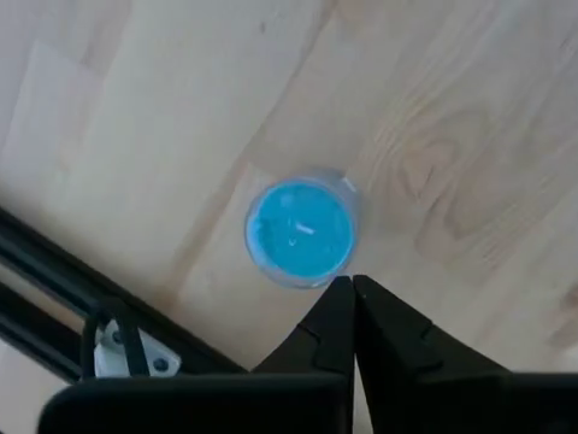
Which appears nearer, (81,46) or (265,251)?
(265,251)

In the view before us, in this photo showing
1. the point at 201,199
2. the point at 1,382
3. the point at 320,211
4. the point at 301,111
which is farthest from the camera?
the point at 1,382

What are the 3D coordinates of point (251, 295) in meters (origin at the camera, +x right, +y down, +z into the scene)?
(-0.024, 0.050, 0.249)

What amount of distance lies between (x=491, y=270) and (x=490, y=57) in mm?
109

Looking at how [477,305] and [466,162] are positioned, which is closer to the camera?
[466,162]

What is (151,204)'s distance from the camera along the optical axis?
245 millimetres

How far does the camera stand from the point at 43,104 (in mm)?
241

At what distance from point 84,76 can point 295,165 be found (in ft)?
0.430

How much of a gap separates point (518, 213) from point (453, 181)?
0.037 m

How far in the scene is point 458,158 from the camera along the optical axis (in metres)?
0.192

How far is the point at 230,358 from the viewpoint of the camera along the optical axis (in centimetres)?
26.9

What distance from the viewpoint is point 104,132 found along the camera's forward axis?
23.7cm

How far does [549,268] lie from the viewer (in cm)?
19.8

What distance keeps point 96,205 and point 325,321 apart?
22.3 centimetres

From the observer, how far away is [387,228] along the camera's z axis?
0.213 m

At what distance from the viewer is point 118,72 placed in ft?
0.729

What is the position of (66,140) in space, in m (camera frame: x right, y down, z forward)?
(-0.135, -0.047, 0.245)
